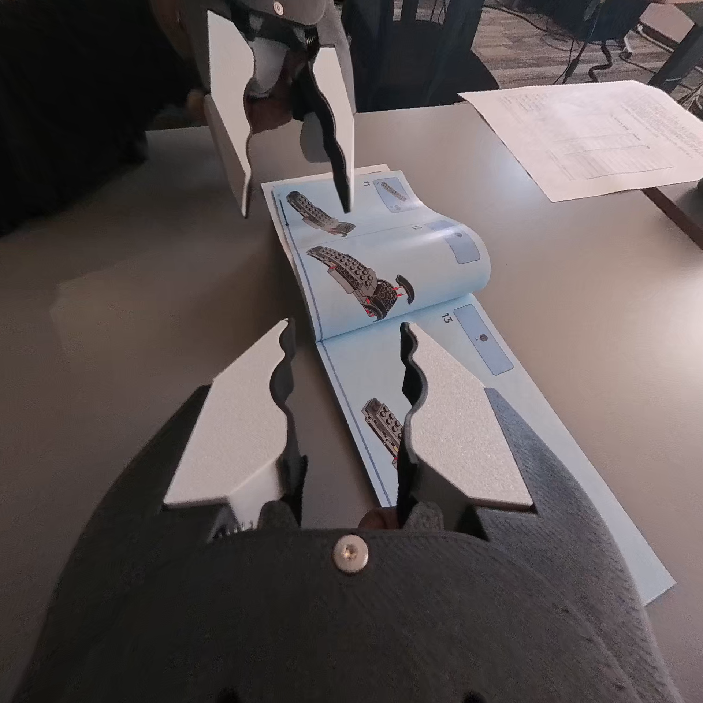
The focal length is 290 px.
Depth estimate for point (185,475), please.
[A] 23.0 cm
[B] 12.3 cm
[C] 6.6 cm
[D] 43.0 cm
[C] 6.6 cm
For this image, determine the depth of point (328,611).
[A] 4.4 cm
[B] 2.2 cm
[A] 4.4 cm
Judging from the image, how far is point (267,165) from point (212,457)?
[A] 6.5 cm
[B] 29.9 cm
[C] 13.9 cm
[D] 64.3 cm
[B] 29.9 cm
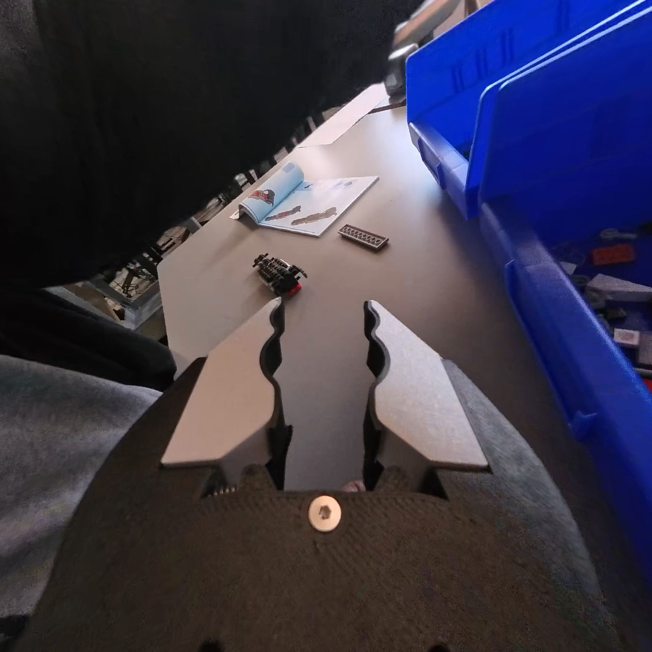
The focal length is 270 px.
Depth estimate for point (456,376), please.
[A] 26.3 cm
[B] 8.8 cm
[C] 15.2 cm
[B] 8.8 cm
For this image, determine the depth of point (623,21).
[A] 11.4 cm
[B] 29.4 cm
[C] 7.1 cm
[D] 18.3 cm
[A] 11.4 cm
Judging from the image, how far is point (173,421) from point (392,413)?
[A] 10.4 cm
[B] 18.9 cm
[C] 5.8 cm
[C] 5.8 cm
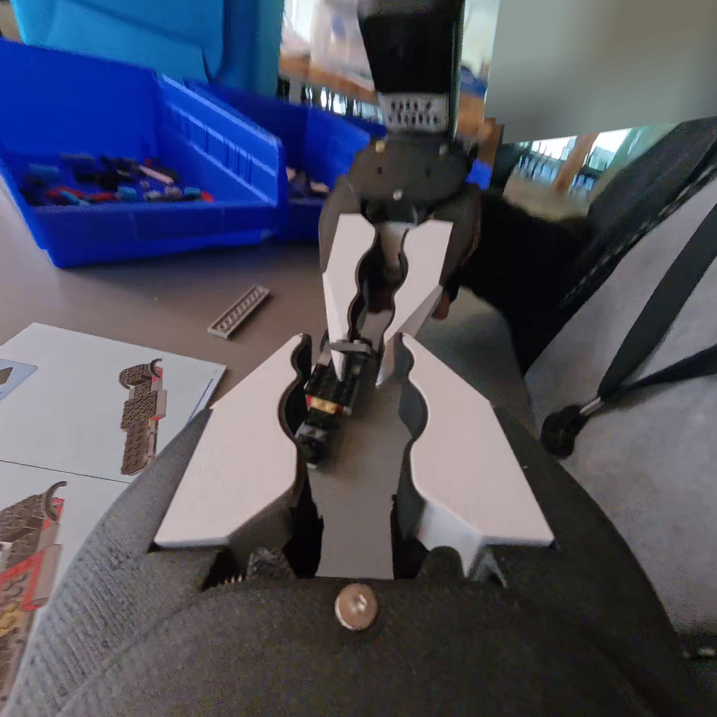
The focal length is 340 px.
Depth estimate for point (217,199), please.
[A] 317.3 cm
[B] 163.1 cm
[C] 43.1 cm
[D] 83.8 cm
[C] 43.1 cm
For this image, determine the depth of point (712,636).
[A] 7.7 cm
[B] 14.2 cm
[C] 26.3 cm
[B] 14.2 cm
Judging from the image, how far is point (330,200) from point (217,199)?
[A] 97.6 cm
[B] 27.7 cm
[C] 52.0 cm
[B] 27.7 cm
